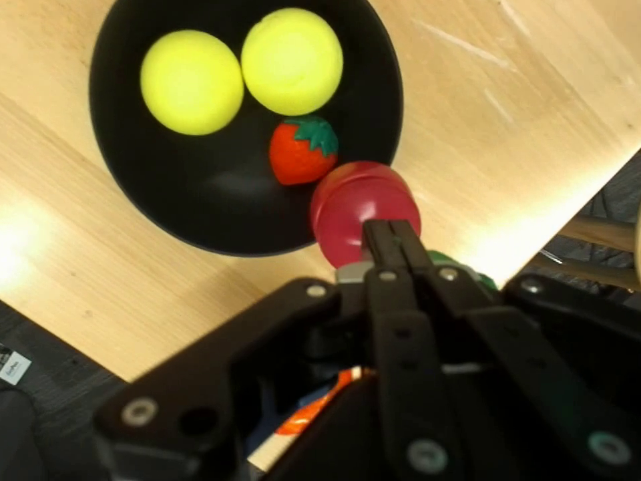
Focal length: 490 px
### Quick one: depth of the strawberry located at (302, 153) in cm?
30 centimeters

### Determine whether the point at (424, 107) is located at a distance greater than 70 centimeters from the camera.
no

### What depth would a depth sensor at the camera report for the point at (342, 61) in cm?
30 centimeters

